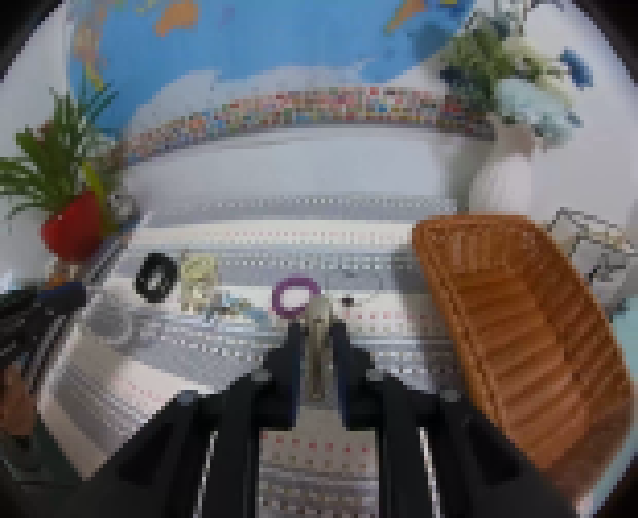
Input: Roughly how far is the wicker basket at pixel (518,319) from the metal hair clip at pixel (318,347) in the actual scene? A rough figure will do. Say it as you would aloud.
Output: Two hundred two millimetres.
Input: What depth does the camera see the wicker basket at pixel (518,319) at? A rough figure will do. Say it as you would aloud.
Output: One hundred seventy-three millimetres.
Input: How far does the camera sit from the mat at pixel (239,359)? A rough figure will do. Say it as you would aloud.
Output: Two hundred seven millimetres.
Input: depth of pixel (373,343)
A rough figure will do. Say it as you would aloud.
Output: Two hundred seven millimetres.
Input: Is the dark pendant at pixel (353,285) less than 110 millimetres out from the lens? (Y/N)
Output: N.
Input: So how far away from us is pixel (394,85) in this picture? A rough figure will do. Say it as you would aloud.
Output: Two hundred fifty-five millimetres.
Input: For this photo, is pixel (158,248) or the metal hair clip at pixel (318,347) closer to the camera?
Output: The metal hair clip at pixel (318,347).
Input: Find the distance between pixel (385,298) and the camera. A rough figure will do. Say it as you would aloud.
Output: Two hundred forty-two millimetres.
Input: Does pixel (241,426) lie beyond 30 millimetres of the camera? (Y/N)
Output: Y.
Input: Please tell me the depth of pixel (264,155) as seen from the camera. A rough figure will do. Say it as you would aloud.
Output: Three hundred fifty-nine millimetres.
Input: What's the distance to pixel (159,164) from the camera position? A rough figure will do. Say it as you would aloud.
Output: Three hundred eighty-seven millimetres.
